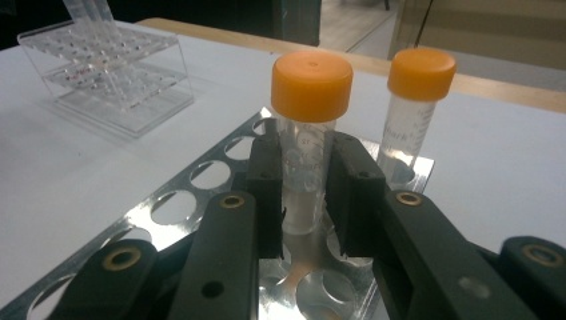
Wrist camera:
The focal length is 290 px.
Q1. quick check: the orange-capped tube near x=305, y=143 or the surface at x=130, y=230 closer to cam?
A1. The orange-capped tube near x=305, y=143 is the nearer one.

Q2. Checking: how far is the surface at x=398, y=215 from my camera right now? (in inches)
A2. The surface at x=398, y=215 sits about 2.6in away.

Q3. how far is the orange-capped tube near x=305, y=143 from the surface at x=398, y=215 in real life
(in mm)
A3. Approximately 28mm.

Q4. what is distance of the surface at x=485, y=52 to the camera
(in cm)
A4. It's roughly 124.8cm from the lens.

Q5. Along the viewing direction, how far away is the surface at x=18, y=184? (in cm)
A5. It's roughly 23.9cm from the lens.

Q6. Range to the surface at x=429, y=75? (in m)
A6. Its depth is about 0.095m.

